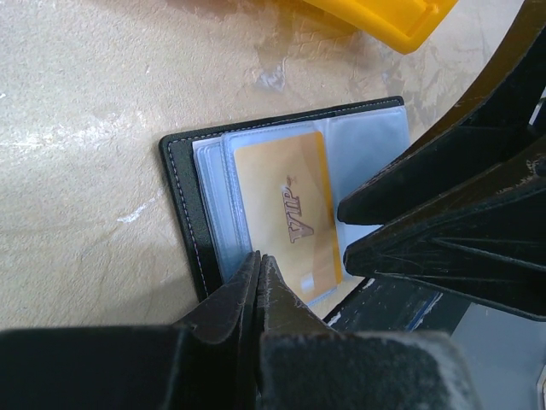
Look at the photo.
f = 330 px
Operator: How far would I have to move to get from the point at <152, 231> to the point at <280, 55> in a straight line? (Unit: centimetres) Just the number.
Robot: 11.3
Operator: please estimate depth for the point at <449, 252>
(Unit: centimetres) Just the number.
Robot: 12.8
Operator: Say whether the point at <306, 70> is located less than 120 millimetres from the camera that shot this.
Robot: No
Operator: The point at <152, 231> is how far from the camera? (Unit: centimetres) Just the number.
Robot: 13.3
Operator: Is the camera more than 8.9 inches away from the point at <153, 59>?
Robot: No
